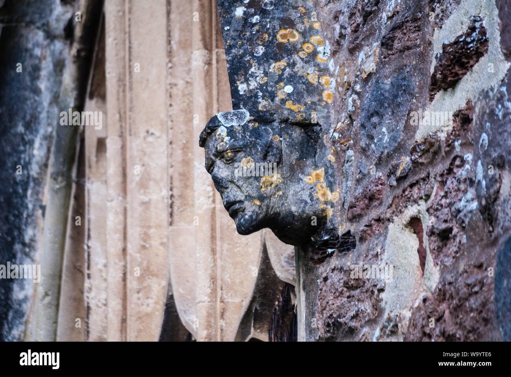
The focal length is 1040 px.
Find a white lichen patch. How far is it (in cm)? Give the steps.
Location: (233, 117)
Opposite edges: (218, 119), (250, 116)
Apparent size = √((250 - 218)² + (119 - 116)²) = 32 px
Physical size ≈ 5.6 cm
Distance = focal length × physical size / apparent size = 1040 × 5.6 / 32 = 182.0 cm
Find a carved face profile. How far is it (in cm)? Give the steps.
Location: (267, 173)
Opposite edges: (215, 115), (317, 231)
Apparent size = √((317 - 215)² + (231 - 115)²) = 154 px
Physical size ≈ 26.7 cm
Distance = focal length × physical size / apparent size = 1040 × 26.7 / 154 = 180.3 cm
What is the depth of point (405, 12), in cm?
161.8
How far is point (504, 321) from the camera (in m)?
1.28
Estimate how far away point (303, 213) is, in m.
1.80
